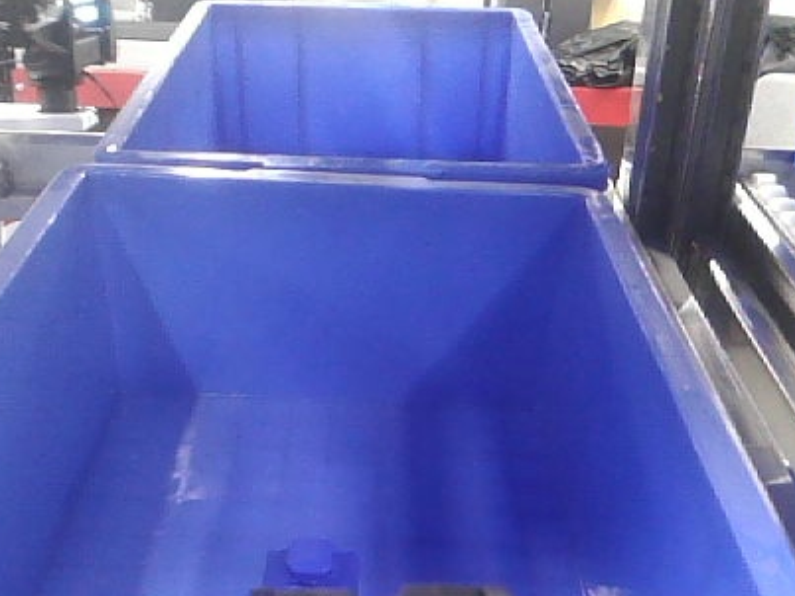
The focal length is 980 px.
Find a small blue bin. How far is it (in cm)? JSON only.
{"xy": [324, 87], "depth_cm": 100.2}
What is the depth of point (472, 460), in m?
0.663
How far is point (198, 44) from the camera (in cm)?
94.0
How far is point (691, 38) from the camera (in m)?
0.892
